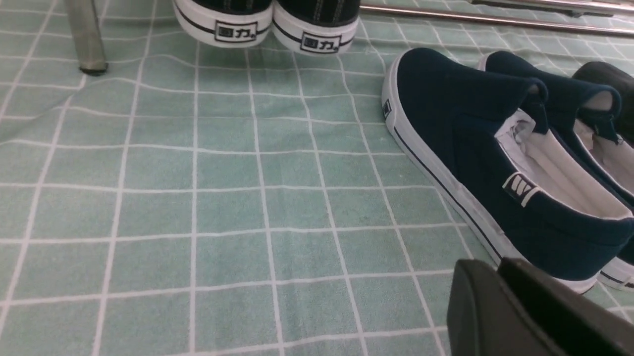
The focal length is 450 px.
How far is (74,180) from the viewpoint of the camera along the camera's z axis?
310 millimetres

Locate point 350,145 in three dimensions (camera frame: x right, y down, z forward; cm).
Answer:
(2.7, -3.3, 38.7)

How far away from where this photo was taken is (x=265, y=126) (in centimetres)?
38.3

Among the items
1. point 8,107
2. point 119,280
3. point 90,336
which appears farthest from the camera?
point 8,107

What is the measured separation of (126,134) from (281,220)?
0.467ft

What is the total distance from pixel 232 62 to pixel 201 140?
11.2cm

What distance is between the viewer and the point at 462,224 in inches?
13.65

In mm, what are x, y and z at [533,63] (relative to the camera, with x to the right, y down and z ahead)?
(267, -151, 561)

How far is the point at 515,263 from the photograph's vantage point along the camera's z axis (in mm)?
111

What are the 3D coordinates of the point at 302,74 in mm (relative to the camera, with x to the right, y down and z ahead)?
(-17, -108, 442)

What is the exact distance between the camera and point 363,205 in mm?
342

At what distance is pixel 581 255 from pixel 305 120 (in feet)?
0.77

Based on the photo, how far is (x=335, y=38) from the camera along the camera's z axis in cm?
33.6

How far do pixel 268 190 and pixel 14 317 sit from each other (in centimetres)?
17.1

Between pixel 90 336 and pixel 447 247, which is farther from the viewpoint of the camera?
pixel 447 247

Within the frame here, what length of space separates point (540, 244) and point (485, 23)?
403 mm

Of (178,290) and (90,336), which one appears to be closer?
(90,336)

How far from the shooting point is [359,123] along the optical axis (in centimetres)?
41.0

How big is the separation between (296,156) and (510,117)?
0.546ft

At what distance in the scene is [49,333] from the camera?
24.0 cm

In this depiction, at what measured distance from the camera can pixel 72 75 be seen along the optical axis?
383 millimetres

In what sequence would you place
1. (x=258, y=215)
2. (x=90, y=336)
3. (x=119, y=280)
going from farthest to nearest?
(x=258, y=215) → (x=119, y=280) → (x=90, y=336)
